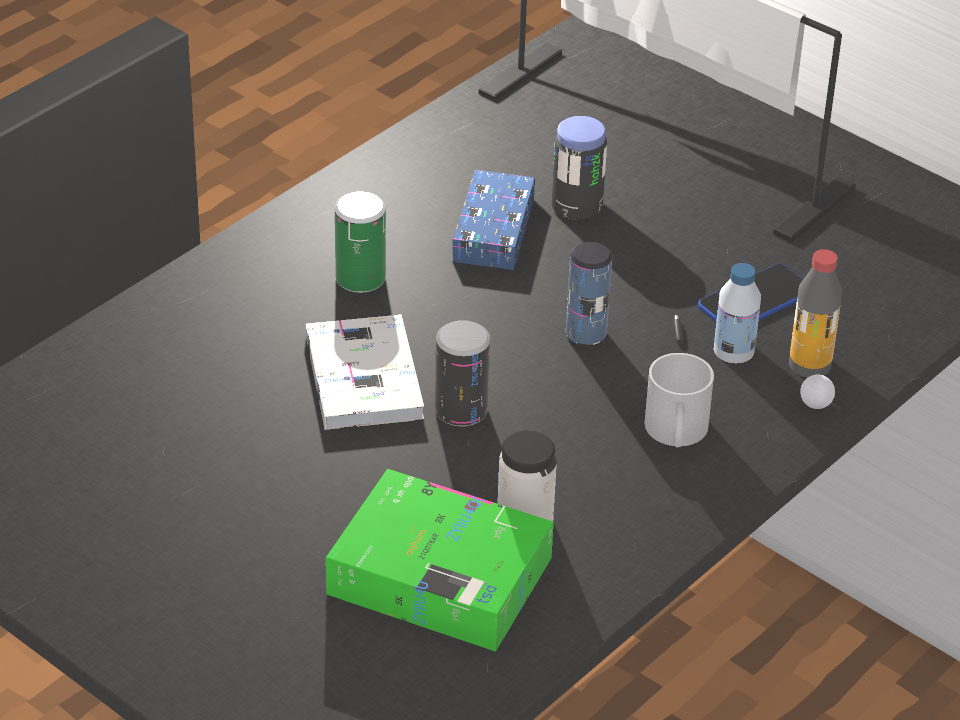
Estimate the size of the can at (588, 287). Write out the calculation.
Actual size ≈ 13.9 cm
Edge pixels: (585, 345), (591, 242)
Size in pixels = √((591 - 585)² + (345 - 242)²) = 103 px
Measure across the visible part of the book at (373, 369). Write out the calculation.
Actual size ≈ 12.5 cm
Edge pixels: (314, 376), (413, 366)
Size in pixels = √((413 - 314)² + (376 - 366)²) = 100 px
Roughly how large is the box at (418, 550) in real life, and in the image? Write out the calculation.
Actual size ≈ 22.4 cm
Edge pixels: (347, 526), (532, 589)
Size in pixels = √((532 - 347)² + (589 - 526)²) = 195 px
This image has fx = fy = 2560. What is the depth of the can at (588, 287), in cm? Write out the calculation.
Depth = focal length × actual size / size in pixels = 2560 × 13.9 / 103 = 345.5 cm
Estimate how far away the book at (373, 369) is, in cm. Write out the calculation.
Depth = focal length × actual size / size in pixels = 2560 × 12.5 / 100 = 320.0 cm
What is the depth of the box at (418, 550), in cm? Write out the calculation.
Depth = focal length × actual size / size in pixels = 2560 × 22.4 / 195 = 294.1 cm
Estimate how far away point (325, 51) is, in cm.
533.4
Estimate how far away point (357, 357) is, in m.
3.228
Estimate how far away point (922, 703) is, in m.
3.988
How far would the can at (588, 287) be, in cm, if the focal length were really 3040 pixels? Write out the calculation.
Depth = focal length × actual size / size in pixels = 3040 × 13.9 / 103 = 410.3 cm
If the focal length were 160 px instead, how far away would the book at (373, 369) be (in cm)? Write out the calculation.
Depth = focal length × actual size / size in pixels = 160 × 12.5 / 100 = 20.0 cm
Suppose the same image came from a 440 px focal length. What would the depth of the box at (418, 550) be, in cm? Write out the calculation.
Depth = focal length × actual size / size in pixels = 440 × 22.4 / 195 = 50.5 cm
